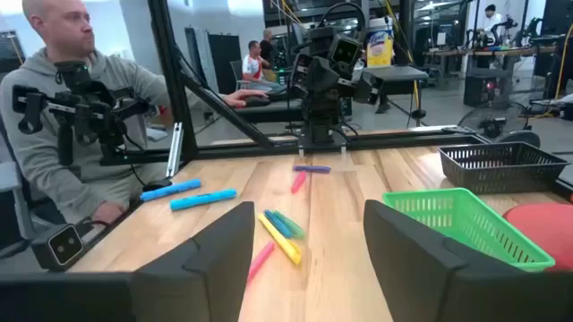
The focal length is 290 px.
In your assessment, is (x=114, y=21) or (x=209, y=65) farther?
(x=209, y=65)

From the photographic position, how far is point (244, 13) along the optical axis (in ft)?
17.262

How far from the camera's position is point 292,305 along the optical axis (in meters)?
0.305

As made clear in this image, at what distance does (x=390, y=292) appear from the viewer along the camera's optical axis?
0.281 feet

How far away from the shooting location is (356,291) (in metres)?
0.315

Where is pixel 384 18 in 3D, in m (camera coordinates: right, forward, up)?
(0.452, 1.295, 0.653)

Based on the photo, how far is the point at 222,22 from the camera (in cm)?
542.6

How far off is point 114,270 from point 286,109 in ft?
2.689

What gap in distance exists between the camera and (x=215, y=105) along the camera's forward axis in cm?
74.0

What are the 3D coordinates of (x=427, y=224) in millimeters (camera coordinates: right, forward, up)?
(199, 400, -85)

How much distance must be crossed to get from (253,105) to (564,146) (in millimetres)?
3367

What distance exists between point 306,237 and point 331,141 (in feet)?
1.266

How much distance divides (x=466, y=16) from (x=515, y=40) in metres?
0.837

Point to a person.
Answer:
(54, 134)

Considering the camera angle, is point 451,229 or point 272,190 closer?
point 451,229

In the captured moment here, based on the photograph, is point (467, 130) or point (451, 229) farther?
point (467, 130)

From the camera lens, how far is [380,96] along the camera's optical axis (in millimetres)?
588

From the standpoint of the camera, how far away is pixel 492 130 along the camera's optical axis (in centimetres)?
258.0
